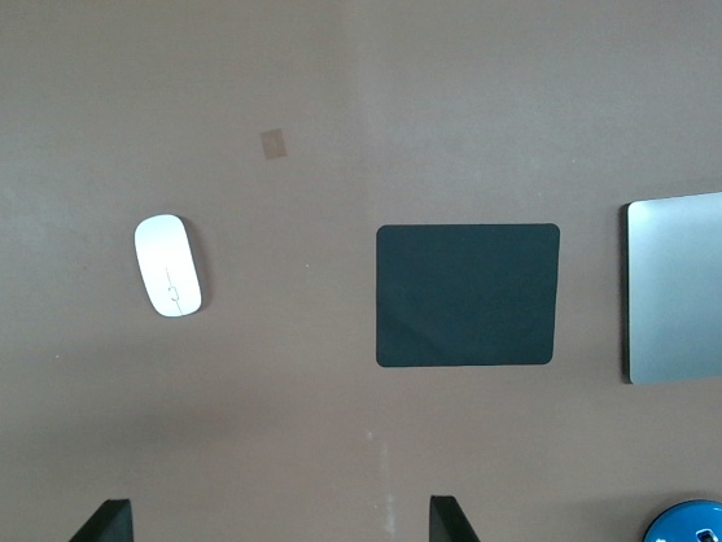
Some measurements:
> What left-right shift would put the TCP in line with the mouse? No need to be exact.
Left 16 centimetres.
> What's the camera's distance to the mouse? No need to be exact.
55 centimetres.
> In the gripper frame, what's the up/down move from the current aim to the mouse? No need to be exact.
Up 11 centimetres.
